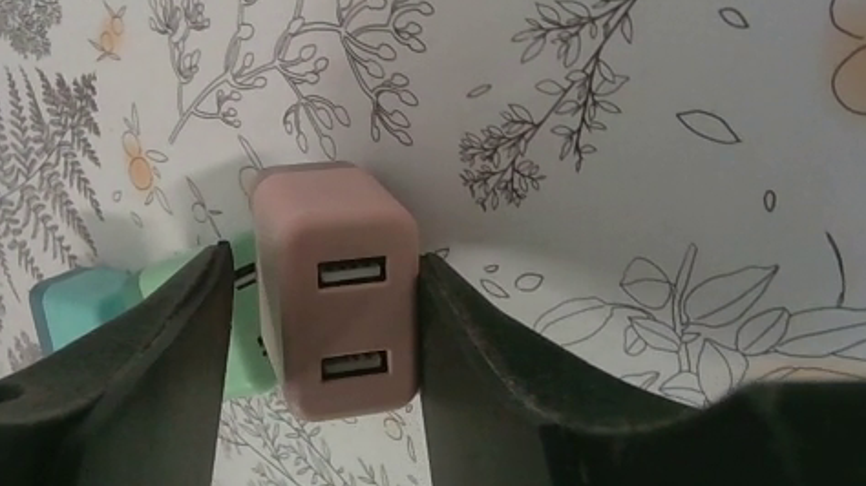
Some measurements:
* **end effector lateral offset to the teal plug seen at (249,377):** 1.8 cm to the left
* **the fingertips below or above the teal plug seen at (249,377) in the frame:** above
